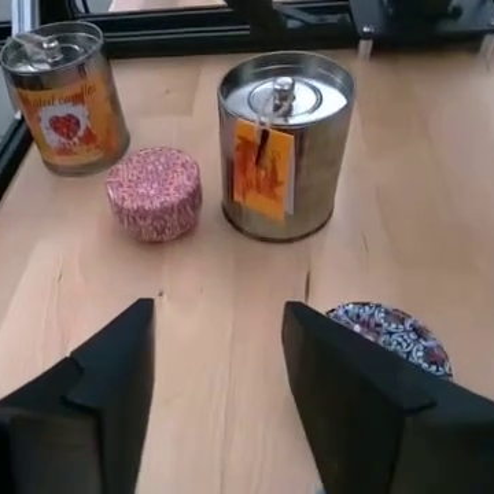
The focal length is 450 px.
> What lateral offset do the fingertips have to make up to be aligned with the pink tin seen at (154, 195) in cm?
2.8 cm to the left
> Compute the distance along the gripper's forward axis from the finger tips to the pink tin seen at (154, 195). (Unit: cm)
17.3 cm
